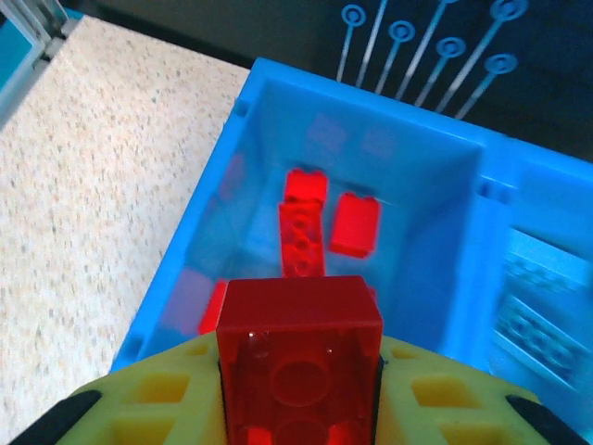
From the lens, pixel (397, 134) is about 22 cm away.
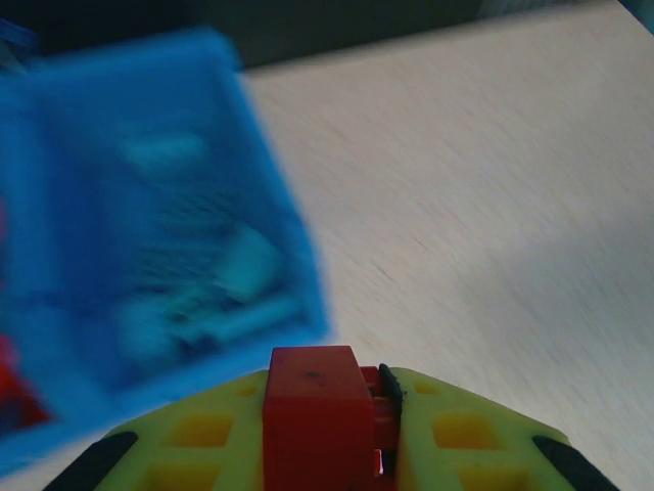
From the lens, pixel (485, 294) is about 35 cm away.
